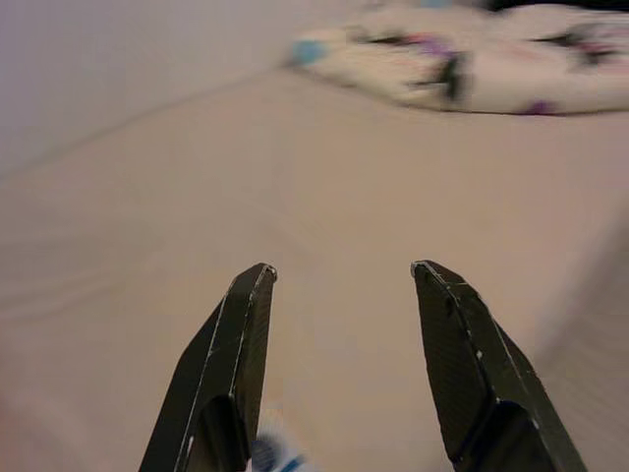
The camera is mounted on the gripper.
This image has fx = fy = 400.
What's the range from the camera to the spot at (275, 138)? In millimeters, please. 809 millimeters
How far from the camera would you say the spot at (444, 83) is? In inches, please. 34.0 inches
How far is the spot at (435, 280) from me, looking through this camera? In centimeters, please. 9.6 centimeters
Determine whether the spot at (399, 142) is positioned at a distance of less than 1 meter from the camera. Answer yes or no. Yes
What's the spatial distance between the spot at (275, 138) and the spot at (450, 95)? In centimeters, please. 39.4 centimeters
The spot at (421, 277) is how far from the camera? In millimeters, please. 107 millimeters
